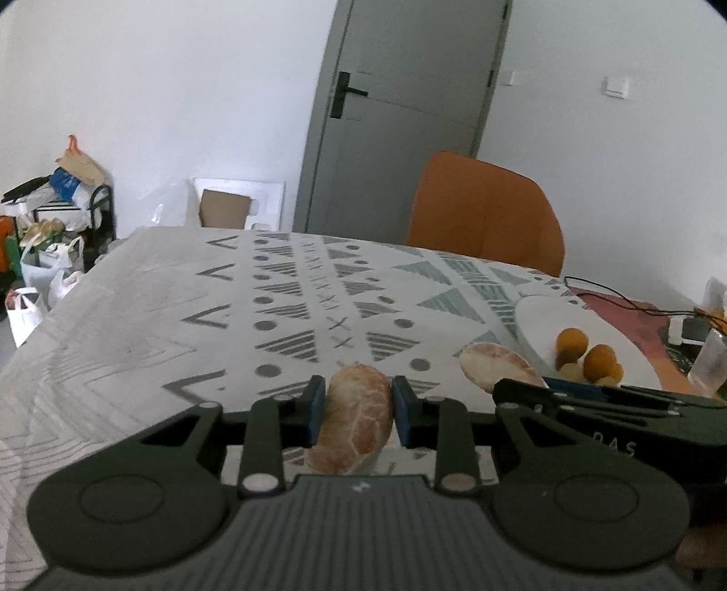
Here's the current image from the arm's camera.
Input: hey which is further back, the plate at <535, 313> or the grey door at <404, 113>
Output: the grey door
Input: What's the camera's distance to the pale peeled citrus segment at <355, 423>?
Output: 0.127 m
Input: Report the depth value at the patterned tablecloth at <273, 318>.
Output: 0.287 m
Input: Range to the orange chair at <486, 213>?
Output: 0.800 m
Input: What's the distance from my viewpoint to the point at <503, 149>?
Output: 1.404 m
